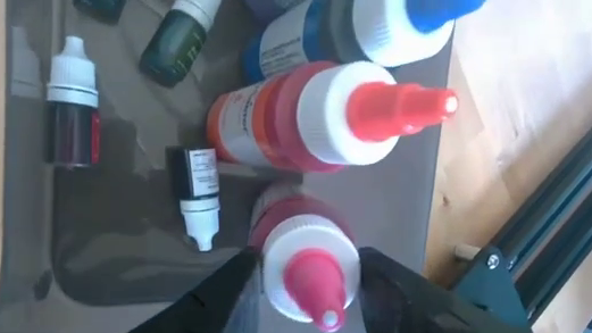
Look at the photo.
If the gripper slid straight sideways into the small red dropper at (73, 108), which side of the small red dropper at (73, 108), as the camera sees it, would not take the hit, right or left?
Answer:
Left
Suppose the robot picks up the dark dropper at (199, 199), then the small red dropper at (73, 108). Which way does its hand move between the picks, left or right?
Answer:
Left
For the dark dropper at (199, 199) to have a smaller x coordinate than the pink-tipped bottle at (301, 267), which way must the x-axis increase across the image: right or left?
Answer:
Right
